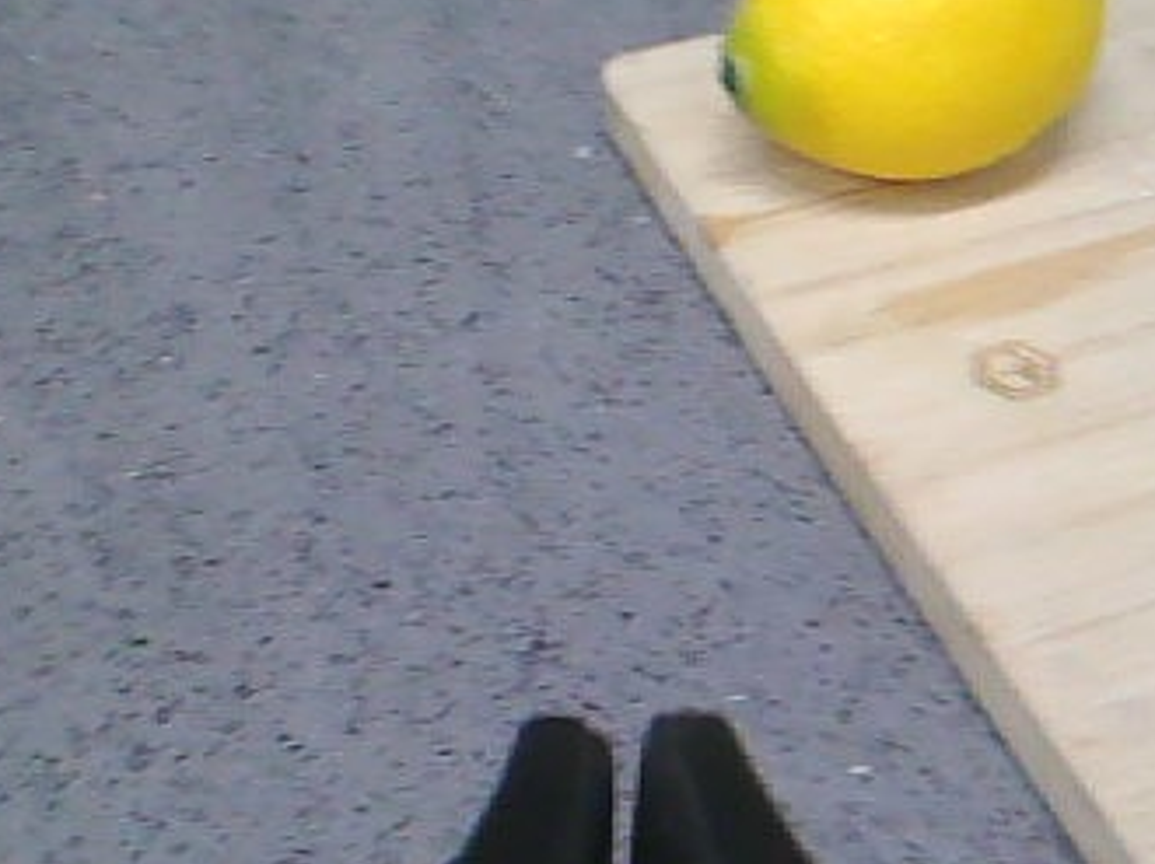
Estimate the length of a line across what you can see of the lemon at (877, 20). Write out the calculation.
Physical size ≈ 7.7 cm
Opposite edges: (733, 20), (1100, 20)
Size in pixels = 1100 − 733 = 367 px
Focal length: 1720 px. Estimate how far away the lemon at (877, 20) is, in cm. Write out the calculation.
Depth = focal length × physical size / size in pixels = 1720 × 7.7 / 367 = 36.1 cm
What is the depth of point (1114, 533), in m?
0.305
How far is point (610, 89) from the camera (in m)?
0.416
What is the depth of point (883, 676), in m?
0.305
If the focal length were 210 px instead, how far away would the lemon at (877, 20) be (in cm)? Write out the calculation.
Depth = focal length × physical size / size in pixels = 210 × 7.7 / 367 = 4.4 cm
